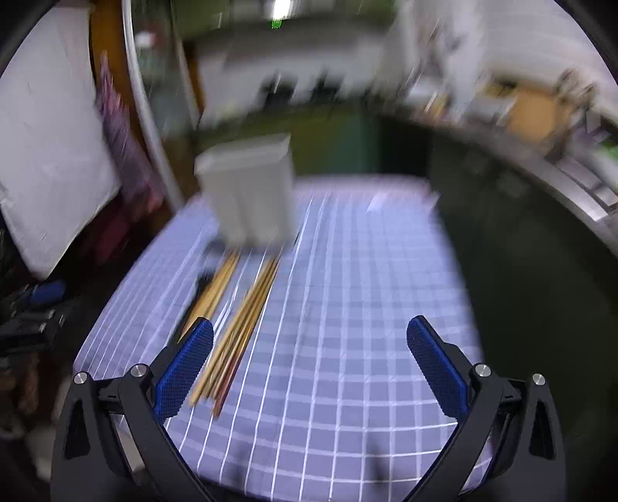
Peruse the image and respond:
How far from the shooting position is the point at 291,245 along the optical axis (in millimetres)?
395

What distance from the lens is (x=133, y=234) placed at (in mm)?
1283

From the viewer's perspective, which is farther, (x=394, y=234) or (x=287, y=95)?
(x=287, y=95)

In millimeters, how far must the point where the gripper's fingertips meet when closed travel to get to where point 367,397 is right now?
145

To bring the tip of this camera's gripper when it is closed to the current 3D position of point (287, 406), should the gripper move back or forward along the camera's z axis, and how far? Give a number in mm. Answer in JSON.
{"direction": "forward", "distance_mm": 79}

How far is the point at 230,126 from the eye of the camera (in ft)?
4.839

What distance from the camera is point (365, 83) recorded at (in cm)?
177.1

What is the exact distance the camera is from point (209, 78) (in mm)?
1573

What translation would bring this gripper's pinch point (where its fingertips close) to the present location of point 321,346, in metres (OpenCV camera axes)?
(0.016, 0.068, 0.129)

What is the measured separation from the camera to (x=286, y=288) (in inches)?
13.11

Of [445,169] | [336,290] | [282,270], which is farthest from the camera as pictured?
[445,169]

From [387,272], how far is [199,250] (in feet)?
1.125

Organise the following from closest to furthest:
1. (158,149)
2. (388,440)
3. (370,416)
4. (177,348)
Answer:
(177,348) → (388,440) → (370,416) → (158,149)

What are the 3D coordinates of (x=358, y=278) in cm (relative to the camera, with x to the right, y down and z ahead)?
(7.2, 3.2, 32.8)

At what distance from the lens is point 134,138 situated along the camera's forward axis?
0.930 meters

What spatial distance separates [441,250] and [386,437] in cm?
28.8

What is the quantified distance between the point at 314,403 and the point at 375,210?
36.5 centimetres

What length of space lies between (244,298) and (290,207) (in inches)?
6.15

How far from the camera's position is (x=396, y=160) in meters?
1.235

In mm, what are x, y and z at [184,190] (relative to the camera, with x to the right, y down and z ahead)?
(-796, -415, 1357)

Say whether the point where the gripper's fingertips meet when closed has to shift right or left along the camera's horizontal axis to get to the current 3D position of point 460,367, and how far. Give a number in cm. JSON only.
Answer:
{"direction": "right", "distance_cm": 5.3}

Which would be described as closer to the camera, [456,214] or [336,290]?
[336,290]

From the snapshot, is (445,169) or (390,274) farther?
(445,169)

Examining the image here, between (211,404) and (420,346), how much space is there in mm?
237

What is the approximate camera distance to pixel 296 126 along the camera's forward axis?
5.084 feet

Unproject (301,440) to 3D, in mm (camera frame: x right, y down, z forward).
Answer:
(-5, 179, 179)

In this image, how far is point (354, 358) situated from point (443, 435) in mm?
135
